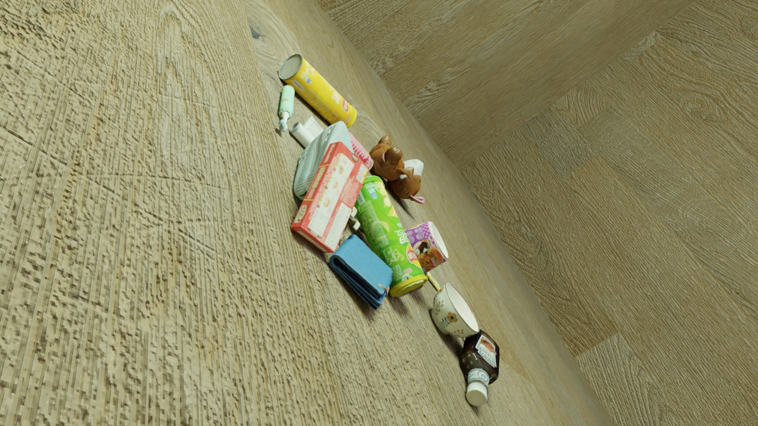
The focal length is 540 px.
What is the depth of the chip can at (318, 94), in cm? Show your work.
Edge pixels: (284, 61), (351, 126)
Real size across the view ≈ 21.9 cm
Size in pixels = √((351 − 284)² + (126 − 61)²) = 93 px
Depth = focal length × real size / size in pixels = 540 × 21.9 / 93 = 127.2 cm
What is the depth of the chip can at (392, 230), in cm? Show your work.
Edge pixels: (364, 179), (415, 290)
Real size across the view ≈ 21.8 cm
Size in pixels = √((415 − 364)² + (290 − 179)²) = 122 px
Depth = focal length × real size / size in pixels = 540 × 21.8 / 122 = 96.5 cm
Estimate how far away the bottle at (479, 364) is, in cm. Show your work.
Edge pixels: (480, 330), (480, 406)
Real size across the view ≈ 14.5 cm
Size in pixels = 406 − 330 = 76 px
Depth = focal length × real size / size in pixels = 540 × 14.5 / 76 = 103.0 cm
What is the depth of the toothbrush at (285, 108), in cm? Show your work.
Edge pixels: (288, 84), (283, 131)
Real size across the view ≈ 9.2 cm
Size in pixels = √((288 − 283)² + (131 − 84)²) = 47 px
Depth = focal length × real size / size in pixels = 540 × 9.2 / 47 = 105.7 cm
